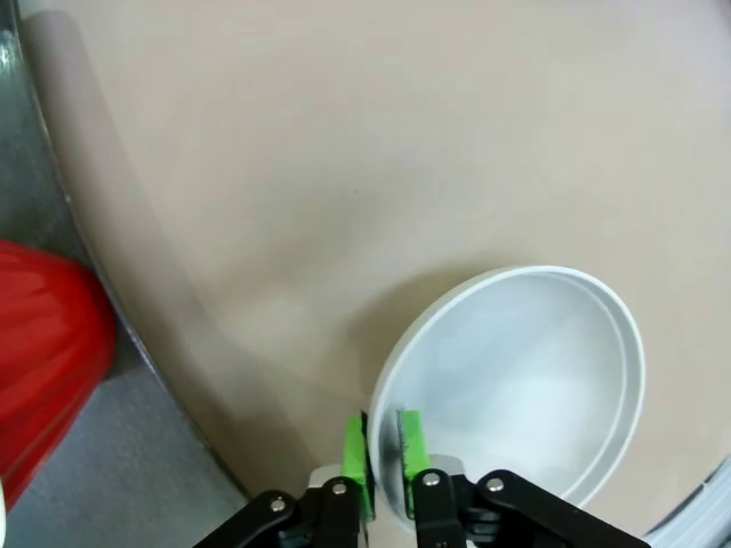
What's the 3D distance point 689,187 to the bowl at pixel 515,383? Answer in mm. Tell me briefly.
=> 175 millimeters
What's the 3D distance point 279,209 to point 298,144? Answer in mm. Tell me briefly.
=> 24 millimeters
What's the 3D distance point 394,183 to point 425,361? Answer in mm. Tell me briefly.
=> 67 millimeters
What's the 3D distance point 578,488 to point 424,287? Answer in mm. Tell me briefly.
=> 120 millimeters
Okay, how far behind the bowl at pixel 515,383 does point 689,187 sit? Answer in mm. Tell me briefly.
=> by 33 millimeters
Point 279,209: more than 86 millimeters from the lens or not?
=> Yep
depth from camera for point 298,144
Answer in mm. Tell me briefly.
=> 141 millimeters, roughly.
